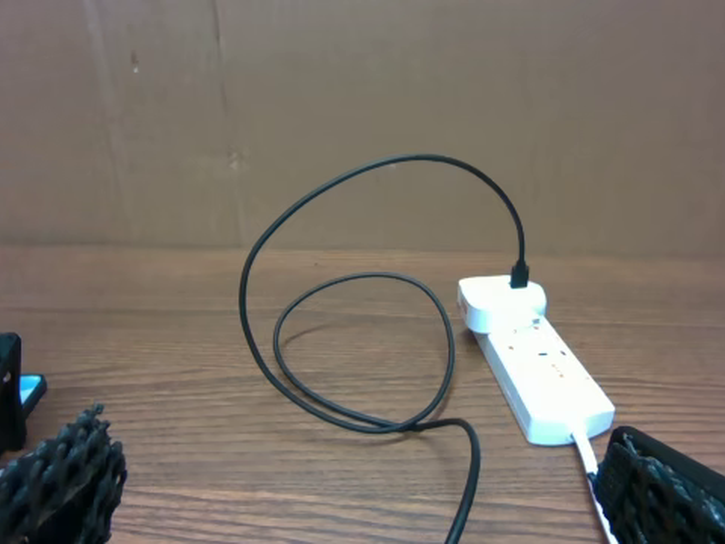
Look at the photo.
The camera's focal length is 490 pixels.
The scene depth at the surface at (669, 405) is 37 centimeters.
The estimated distance from the surface at (334, 118) to the surface at (334, 503) is 42 centimeters.
As far as I can tell, the surface at (372, 115) is 56 centimeters from the camera.
The range from the camera to the surface at (249, 384) is 39 centimeters.
The surface at (334, 118) appears at a camera distance of 56 centimeters.
Between the surface at (203, 266) and the surface at (114, 321), the one lying at greater depth is the surface at (203, 266).
